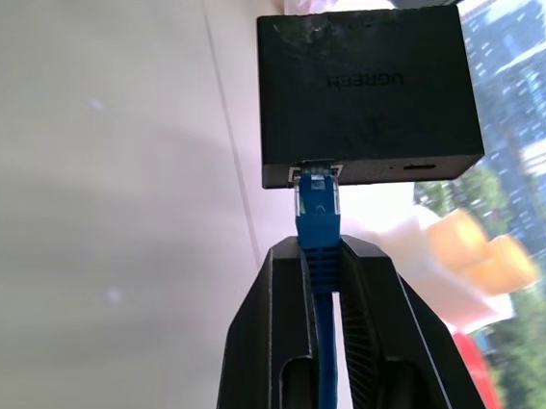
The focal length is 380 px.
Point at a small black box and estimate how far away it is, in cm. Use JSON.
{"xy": [366, 90], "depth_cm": 9.6}
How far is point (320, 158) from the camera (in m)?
0.093
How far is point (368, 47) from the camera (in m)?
0.098
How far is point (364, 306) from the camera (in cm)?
6.9
